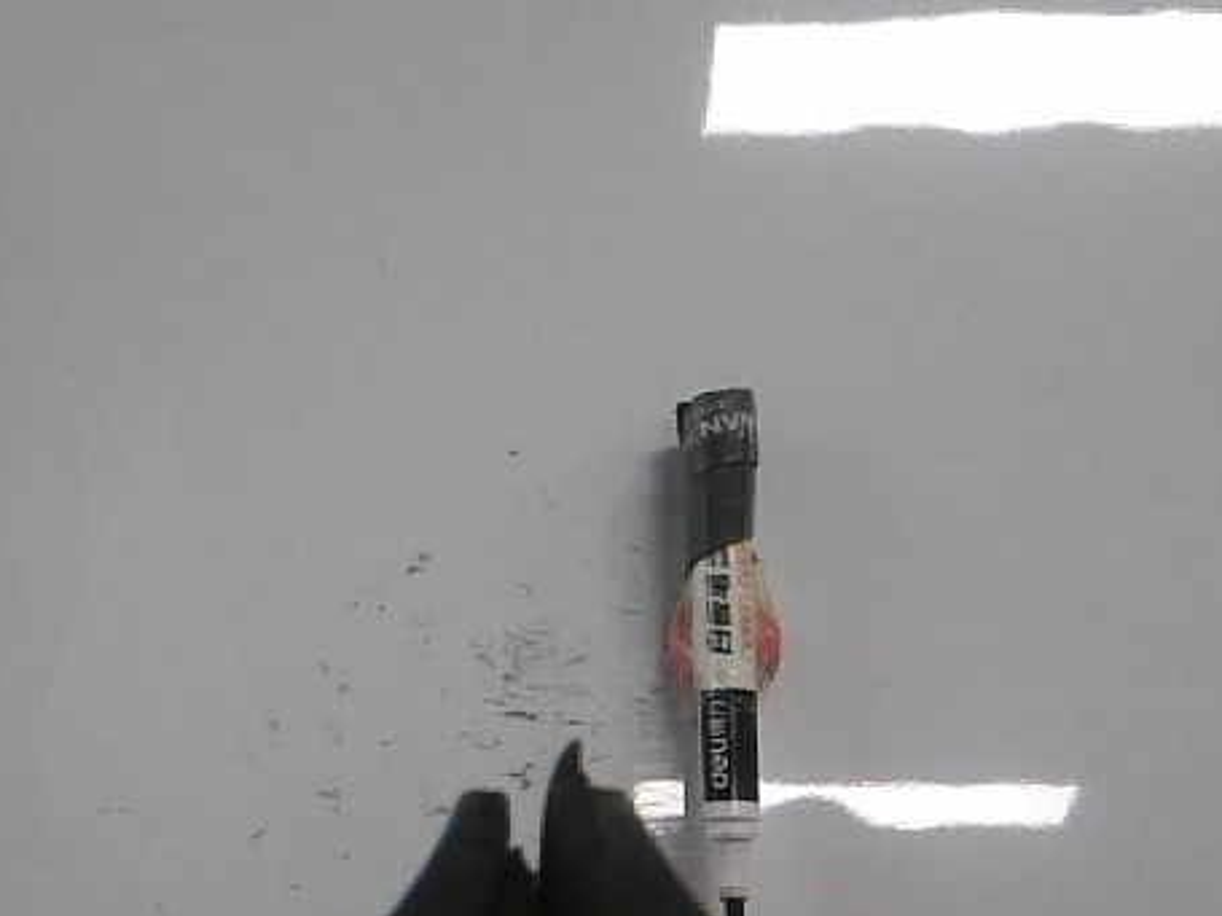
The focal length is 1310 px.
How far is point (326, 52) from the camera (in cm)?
40.4
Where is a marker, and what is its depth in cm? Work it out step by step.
Location: (723, 632)
Edge pixels: (670, 660), (777, 660)
Span in the image = 777 − 670 = 107 px
Real span ≈ 2.8 cm
Depth = focal length × real span ÷ span in the image = 1310 × 2.8 ÷ 107 = 34.3 cm
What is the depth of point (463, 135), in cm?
39.8
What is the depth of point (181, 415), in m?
0.38
